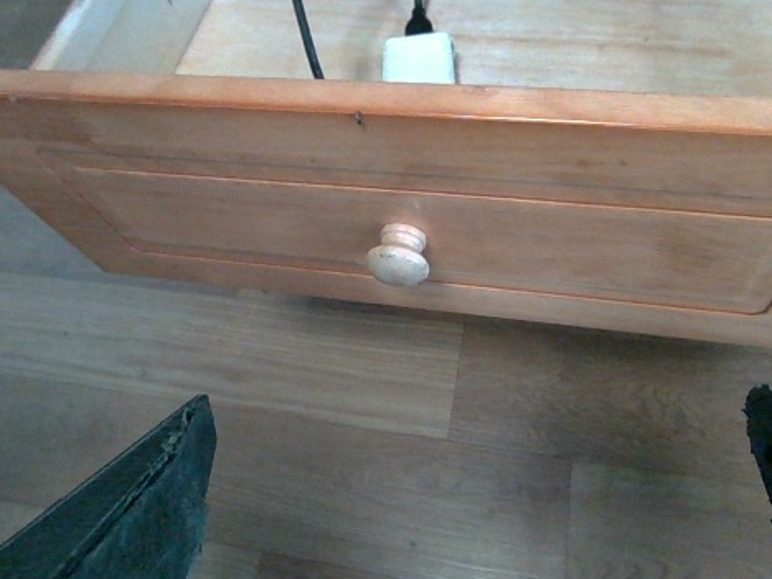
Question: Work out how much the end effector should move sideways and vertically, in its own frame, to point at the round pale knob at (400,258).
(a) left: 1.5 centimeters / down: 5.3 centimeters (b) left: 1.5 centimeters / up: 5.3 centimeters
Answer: a

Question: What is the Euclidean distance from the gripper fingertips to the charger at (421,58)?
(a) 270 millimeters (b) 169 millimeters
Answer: a

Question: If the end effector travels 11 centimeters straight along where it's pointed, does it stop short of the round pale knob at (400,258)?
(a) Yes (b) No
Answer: a

